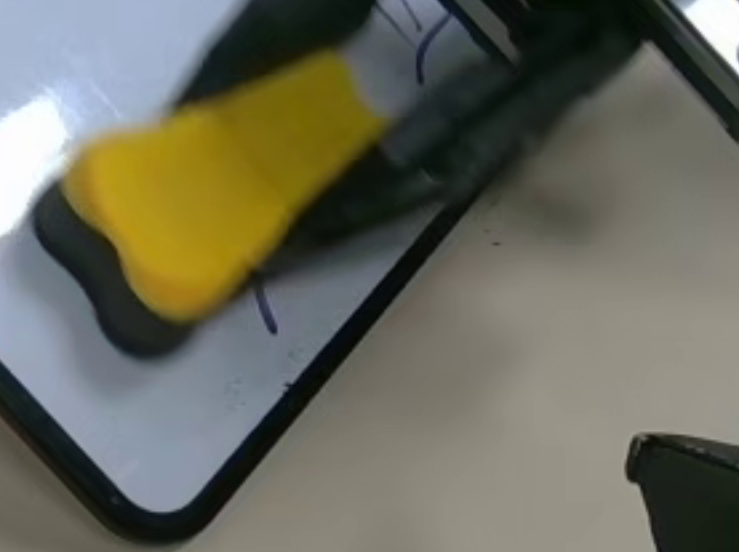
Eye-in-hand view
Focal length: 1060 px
Operator: I'd like to know which is nearer the camera: pixel (318, 252) or pixel (609, 308).
Robot: Pixel (318, 252).
Operator: Pixel (236, 425) is how far from the camera?
Robot: Approximately 17.8 centimetres.
Operator: What distance separates pixel (289, 241) from the camera?
Robot: Approximately 18.3 centimetres.
Operator: How far away from the viewer does pixel (94, 124) sit?
Robot: Approximately 18.3 centimetres.
Operator: How much distance separates the camera from pixel (62, 481)?
Robot: Approximately 15.9 centimetres.
Operator: Tell me the distance between the camera and pixel (430, 150).
Robot: Approximately 18.6 centimetres.
